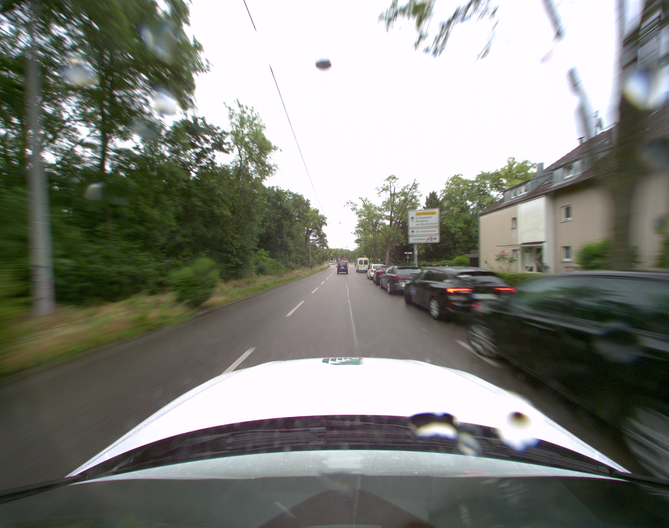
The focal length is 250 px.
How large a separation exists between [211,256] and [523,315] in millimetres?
22908

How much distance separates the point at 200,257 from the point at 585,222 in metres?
25.6

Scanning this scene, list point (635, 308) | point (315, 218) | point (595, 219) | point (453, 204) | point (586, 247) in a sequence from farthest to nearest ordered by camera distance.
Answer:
point (315, 218)
point (453, 204)
point (595, 219)
point (586, 247)
point (635, 308)

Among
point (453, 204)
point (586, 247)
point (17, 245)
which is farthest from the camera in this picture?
point (453, 204)

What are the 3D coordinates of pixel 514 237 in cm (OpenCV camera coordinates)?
(1470, -211, 2101)

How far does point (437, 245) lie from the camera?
120ft

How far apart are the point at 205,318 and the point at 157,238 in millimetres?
10307

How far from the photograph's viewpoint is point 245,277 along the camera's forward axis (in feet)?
93.1

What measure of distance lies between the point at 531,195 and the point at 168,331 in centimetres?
2391

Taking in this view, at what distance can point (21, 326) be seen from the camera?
3.73 meters

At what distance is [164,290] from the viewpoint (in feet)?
55.2

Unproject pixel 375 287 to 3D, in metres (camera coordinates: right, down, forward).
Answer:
(2.25, 1.56, 15.53)

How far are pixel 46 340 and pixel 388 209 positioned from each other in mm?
28054

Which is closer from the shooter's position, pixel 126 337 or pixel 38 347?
pixel 38 347

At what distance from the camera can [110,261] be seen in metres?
12.5

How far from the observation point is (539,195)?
18034mm

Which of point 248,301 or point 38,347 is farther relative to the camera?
point 248,301

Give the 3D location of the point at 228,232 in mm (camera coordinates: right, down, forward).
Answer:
(-9299, -2517, 21066)

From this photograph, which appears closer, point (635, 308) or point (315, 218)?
point (635, 308)

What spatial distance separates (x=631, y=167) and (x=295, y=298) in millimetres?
10323

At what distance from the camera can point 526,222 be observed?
63.9 ft

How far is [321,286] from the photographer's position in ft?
56.8

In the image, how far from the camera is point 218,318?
761 centimetres
